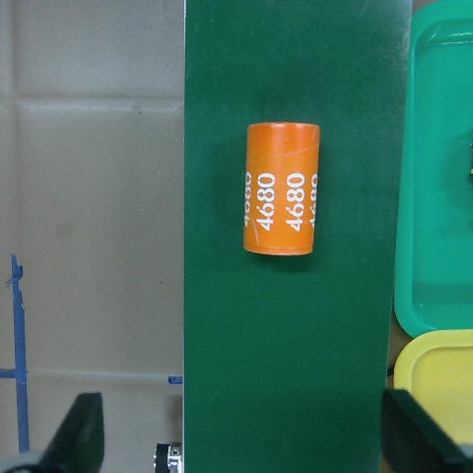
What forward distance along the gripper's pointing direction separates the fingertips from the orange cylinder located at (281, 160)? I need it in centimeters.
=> The orange cylinder located at (281, 160): 13.4cm.
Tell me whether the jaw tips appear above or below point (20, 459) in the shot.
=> In the shot, the jaw tips are above point (20, 459).
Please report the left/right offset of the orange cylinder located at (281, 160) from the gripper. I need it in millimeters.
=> Probably 35mm right.
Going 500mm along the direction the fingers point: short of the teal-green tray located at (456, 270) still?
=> nope
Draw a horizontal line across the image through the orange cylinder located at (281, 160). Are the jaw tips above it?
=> Nope.
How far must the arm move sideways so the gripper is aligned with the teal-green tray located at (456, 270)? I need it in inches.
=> About 7.8in right.
